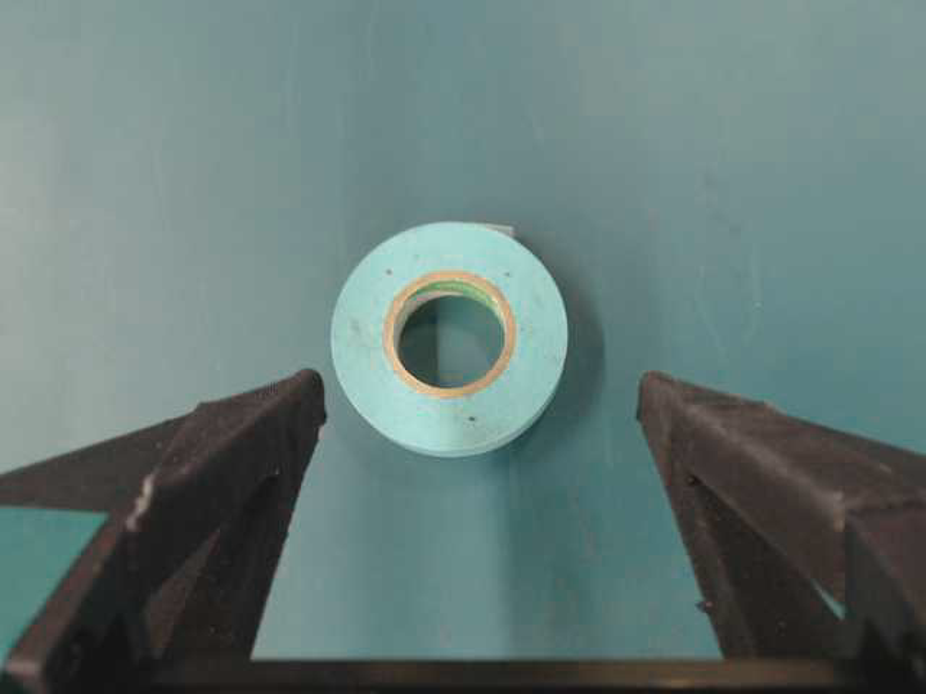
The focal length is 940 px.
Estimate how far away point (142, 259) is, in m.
0.231
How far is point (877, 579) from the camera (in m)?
0.082
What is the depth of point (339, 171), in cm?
23.4
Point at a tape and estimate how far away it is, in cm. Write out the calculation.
Location: (449, 259)
Endpoints: (332, 339), (566, 339)
Span in pixels = 566 − 332 = 234 px
Physical span ≈ 5.2 cm
Depth = focal length × physical span ÷ span in pixels = 940 × 5.2 ÷ 234 = 20.9 cm
